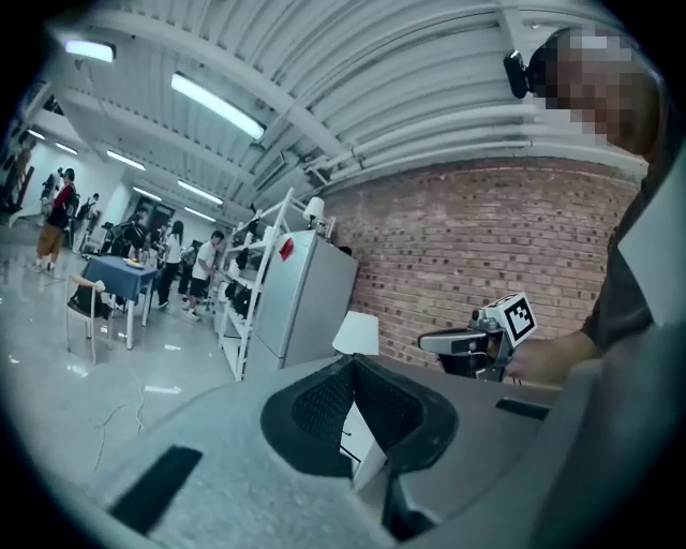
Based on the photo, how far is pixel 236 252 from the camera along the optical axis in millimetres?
2521

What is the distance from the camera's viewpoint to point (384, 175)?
1623 mm

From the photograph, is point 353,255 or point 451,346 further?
point 353,255

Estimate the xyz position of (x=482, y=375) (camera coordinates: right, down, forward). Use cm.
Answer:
(22.5, 16.9, 19.5)

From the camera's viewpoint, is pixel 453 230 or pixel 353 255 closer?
pixel 453 230

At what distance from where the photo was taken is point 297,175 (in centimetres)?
197.8

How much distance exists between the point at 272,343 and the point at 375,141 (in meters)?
1.827

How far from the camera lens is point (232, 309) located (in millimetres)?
1810

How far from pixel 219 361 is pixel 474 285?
8.256ft

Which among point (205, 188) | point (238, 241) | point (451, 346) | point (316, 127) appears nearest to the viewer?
point (451, 346)

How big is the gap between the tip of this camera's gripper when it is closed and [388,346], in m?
1.152

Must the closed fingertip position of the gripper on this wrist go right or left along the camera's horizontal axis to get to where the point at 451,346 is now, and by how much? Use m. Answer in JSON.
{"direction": "right", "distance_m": 0.151}

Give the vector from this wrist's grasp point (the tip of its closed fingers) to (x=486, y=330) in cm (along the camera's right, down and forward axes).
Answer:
(21.5, 3.7, 9.6)

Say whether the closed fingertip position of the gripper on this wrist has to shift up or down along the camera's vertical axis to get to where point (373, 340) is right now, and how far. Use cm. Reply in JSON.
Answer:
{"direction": "down", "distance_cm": 23.9}

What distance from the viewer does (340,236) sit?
1.779m

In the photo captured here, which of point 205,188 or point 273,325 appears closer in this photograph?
point 273,325

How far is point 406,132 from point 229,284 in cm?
240.5

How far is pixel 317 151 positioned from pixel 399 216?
1532mm

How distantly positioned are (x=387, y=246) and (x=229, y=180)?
377.1 cm

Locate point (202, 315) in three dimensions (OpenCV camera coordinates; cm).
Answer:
(-273.5, 78.4, 240.9)

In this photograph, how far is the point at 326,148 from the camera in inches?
62.53

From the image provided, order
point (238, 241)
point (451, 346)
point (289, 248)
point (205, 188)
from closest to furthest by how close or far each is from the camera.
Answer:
point (451, 346)
point (289, 248)
point (238, 241)
point (205, 188)

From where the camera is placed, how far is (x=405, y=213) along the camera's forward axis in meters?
1.324

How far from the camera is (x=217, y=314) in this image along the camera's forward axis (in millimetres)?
1870

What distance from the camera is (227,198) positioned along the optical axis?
3701mm

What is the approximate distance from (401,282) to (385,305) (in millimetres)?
214

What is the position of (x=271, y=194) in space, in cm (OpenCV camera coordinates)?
(-136.9, -145.2, 262.0)
